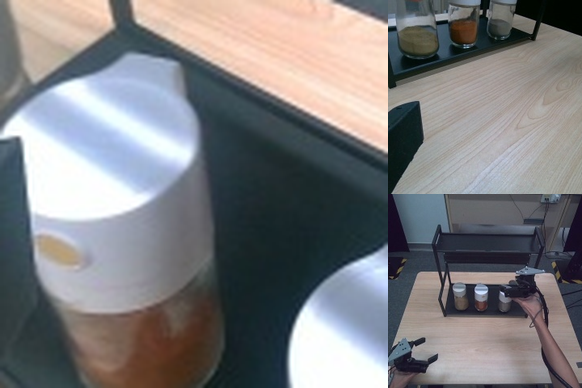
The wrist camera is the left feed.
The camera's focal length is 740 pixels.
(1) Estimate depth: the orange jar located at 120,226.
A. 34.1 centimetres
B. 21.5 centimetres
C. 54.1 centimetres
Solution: B. 21.5 centimetres
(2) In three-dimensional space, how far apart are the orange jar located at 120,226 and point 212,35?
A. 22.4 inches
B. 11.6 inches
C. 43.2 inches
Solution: B. 11.6 inches
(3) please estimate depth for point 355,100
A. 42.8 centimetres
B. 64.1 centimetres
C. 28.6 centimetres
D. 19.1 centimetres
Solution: A. 42.8 centimetres
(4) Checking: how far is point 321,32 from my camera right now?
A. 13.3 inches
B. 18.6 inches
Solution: B. 18.6 inches
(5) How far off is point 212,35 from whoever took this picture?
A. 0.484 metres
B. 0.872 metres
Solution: A. 0.484 metres
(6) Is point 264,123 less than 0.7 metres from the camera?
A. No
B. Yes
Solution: B. Yes
